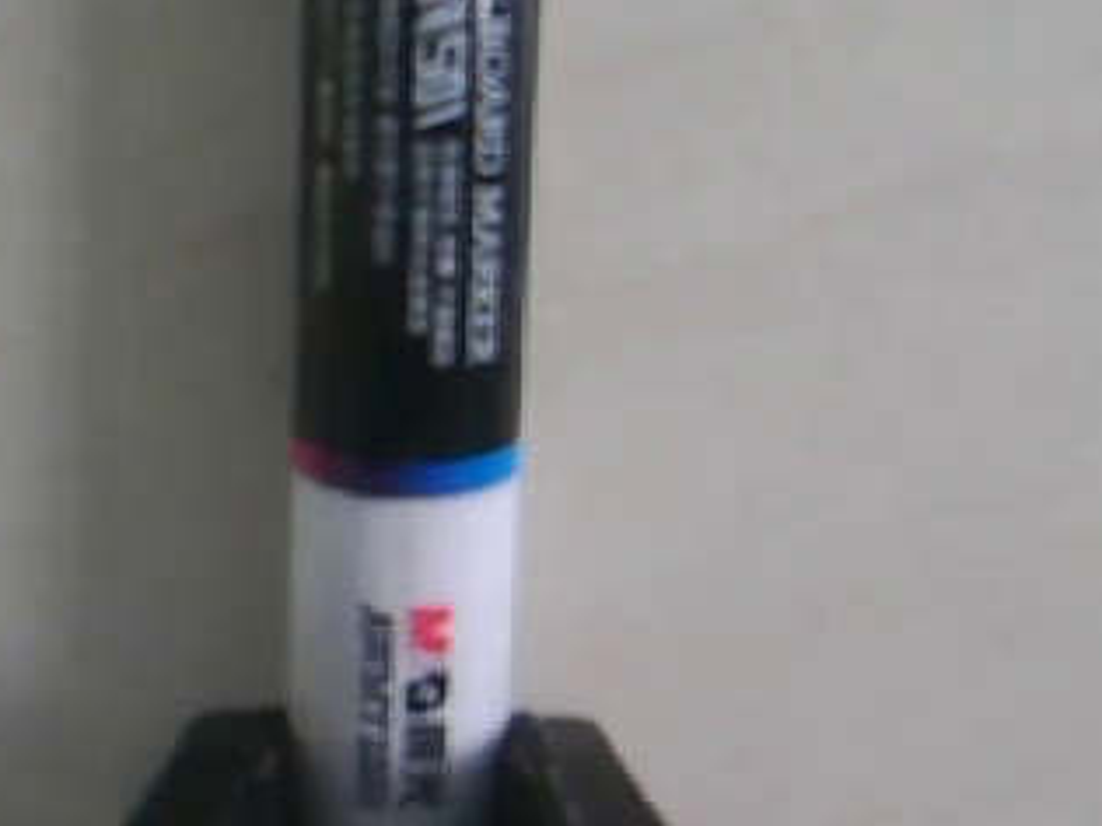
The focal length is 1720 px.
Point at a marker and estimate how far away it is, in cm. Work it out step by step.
Pixel: (407, 327)
Endpoints: (294, 462), (518, 467)
Size in the image = √((518 - 294)² + (467 - 462)²) = 224 px
Actual size ≈ 1.3 cm
Distance = focal length × actual size / size in the image = 1720 × 1.3 / 224 = 10.0 cm
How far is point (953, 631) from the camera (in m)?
0.13
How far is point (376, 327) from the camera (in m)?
0.10
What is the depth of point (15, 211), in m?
0.12
